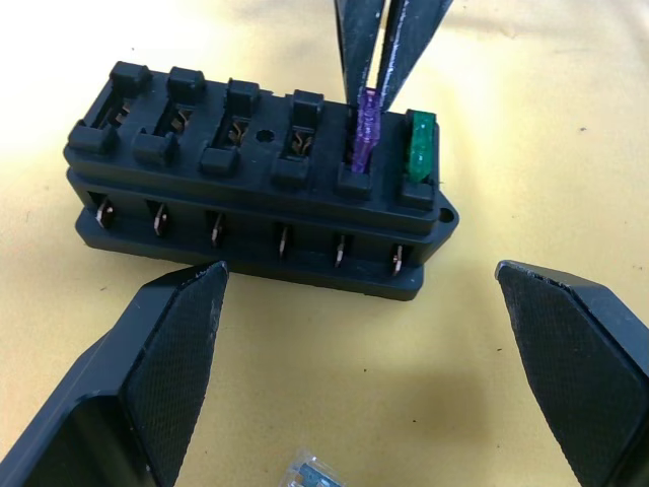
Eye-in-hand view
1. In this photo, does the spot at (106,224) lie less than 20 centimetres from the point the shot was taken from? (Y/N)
Y
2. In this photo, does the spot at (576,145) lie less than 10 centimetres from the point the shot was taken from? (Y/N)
N
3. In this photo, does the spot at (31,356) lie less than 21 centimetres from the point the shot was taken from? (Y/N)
Y
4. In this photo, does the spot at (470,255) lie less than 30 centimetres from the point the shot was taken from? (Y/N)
Y
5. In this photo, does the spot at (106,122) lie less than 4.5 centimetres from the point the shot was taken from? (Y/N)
N
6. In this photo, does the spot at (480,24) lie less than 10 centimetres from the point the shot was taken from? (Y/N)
N
